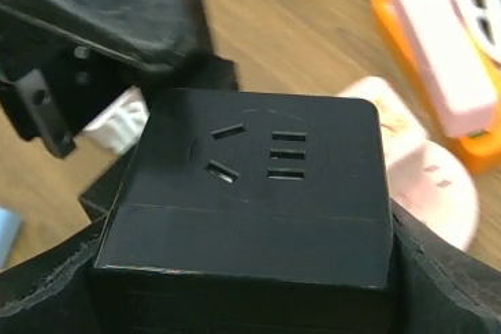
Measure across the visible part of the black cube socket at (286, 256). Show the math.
Physical size ≈ 5.6 cm
Edges: (101, 246), (390, 263)
Apparent size = √((390 - 101)² + (263 - 246)²) = 289 px
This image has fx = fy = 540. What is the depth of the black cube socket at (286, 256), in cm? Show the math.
Depth = focal length × physical size / apparent size = 540 × 5.6 / 289 = 10.5 cm
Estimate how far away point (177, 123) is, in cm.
13.0
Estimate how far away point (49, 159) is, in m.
0.451
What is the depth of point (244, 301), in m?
0.103
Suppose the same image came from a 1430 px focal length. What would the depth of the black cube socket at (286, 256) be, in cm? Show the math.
Depth = focal length × physical size / apparent size = 1430 × 5.6 / 289 = 27.7 cm
